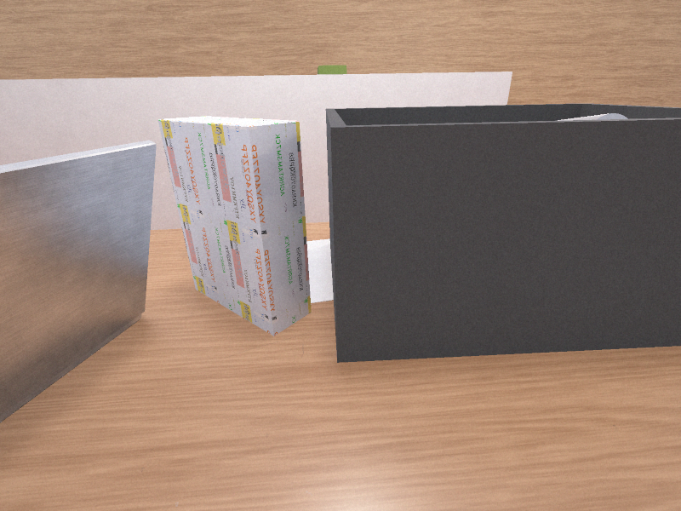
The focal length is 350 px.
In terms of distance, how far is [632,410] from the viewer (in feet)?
0.955

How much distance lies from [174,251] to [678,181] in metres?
0.646

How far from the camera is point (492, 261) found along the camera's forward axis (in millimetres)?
308

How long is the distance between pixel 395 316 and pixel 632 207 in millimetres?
219

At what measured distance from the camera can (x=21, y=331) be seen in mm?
273

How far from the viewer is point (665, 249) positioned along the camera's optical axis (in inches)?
12.29

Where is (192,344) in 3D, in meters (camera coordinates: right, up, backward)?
(-0.159, -0.096, -0.378)

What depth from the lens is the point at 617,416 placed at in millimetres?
287

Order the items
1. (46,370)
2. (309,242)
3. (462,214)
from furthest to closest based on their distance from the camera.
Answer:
1. (309,242)
2. (46,370)
3. (462,214)

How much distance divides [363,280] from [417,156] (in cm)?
11.3

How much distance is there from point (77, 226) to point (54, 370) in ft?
0.481

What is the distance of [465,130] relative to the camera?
26.0cm

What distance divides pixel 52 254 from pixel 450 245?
31.7 centimetres

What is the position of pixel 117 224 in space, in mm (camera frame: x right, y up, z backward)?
(-203, 28, -320)

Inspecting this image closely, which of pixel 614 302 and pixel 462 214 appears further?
pixel 614 302

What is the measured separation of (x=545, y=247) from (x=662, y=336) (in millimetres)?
180

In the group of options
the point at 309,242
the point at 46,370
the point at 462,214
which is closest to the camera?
the point at 462,214

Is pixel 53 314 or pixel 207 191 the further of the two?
pixel 207 191

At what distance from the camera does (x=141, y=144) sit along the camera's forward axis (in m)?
0.309

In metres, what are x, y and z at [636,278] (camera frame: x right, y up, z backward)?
(0.273, -0.021, -0.323)

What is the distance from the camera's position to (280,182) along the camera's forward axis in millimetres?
337

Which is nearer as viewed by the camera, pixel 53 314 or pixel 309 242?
pixel 53 314

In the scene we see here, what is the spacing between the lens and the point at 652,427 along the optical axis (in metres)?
0.277
